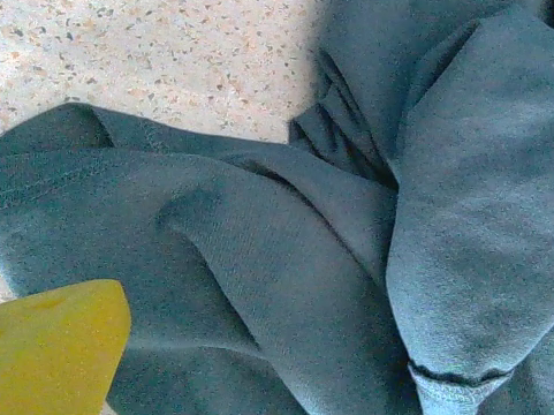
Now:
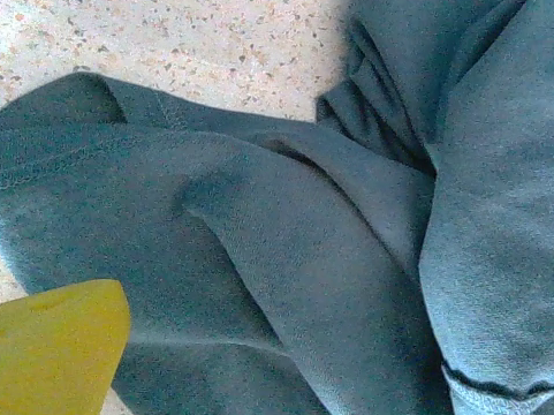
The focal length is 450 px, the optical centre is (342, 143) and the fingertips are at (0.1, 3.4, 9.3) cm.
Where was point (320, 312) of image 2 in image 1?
[294, 317]
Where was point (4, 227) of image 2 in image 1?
[1, 244]
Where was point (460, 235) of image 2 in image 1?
[419, 241]
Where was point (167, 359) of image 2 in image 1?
[153, 362]
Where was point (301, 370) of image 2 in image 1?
[277, 370]
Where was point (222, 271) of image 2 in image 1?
[202, 281]
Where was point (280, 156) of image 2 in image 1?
[255, 175]
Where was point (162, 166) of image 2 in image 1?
[147, 186]
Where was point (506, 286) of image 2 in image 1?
[460, 285]
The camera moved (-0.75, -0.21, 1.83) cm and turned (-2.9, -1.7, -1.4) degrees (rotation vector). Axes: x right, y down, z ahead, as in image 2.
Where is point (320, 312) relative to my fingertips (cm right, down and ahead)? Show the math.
Match in image 1: (294, 317)
Lens distortion: small
With the camera's turn undone = (294, 317) rotated by (2.9, 1.7, 1.4) degrees = (304, 290)
Shift in y = 290 - 312 = -22 px
Pixels from centre = 290 - 143 = 147 px
Depth = (focal length * move down - pixels from centre * move ahead) / shift = (450 * (-0.21) - 147 * 1.83) / (-22) = (-94.5 - 269.01) / (-22) = -363.51 / (-22) = 16.5 cm
Right of the camera = (x - centre x) * depth / focal length = (320 - 342) * 16.5 / 450 = -0.8 cm
Down from the camera = (y - centre y) * depth / focal length = (312 - 143) * 16.5 / 450 = 6.2 cm
From the fingertips = (right, down, depth) - fingertips = (-0.8, 6.2, 16.5) - (0.1, 3.4, 9.3) = (-0.9, 2.8, 7.2) cm
Between the fingers? no
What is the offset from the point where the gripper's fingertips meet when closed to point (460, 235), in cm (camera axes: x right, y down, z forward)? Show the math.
Match in image 1: (419, 241)
Lens distortion: small
With the camera's turn undone = (419, 241) rotated by (2.9, 1.7, 1.4) degrees = (430, 220)
Shift in x = 430 - 460 = -30 px
Pixels from centre = 430 - 342 = 88 px
Depth = (focal length * move right - pixels from centre * move ahead) / shift = (450 * (-0.75) - 88 * 1.83) / (-30) = (-337.5 - 161.04) / (-30) = -498.54 / (-30) = 16.6 cm
Right of the camera = (x - centre x) * depth / focal length = (460 - 342) * 16.6 / 450 = 4.4 cm
Down from the camera = (y - centre y) * depth / focal length = (235 - 143) * 16.6 / 450 = 3.4 cm
From the fingertips = (right, down, depth) - fingertips = (4.4, 3.4, 16.6) - (0.1, 3.4, 9.3) = (4.3, 0.0, 7.3) cm
Between the fingers? no
